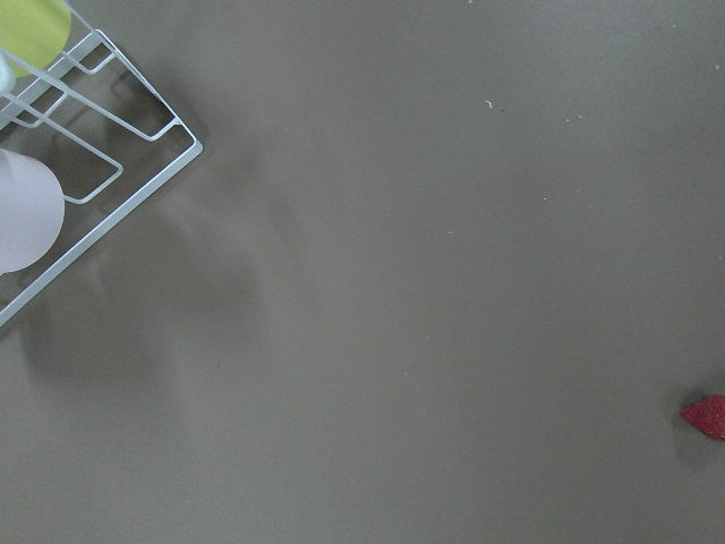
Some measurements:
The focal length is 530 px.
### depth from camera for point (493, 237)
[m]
It's roughly 0.395 m from the lens.

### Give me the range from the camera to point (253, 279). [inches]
Estimated at 15.9 in.

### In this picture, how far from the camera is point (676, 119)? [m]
The camera is 0.397 m from point (676, 119).

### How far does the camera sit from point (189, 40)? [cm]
43.3 cm.

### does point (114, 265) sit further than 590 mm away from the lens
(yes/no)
No

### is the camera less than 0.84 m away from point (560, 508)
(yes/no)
Yes

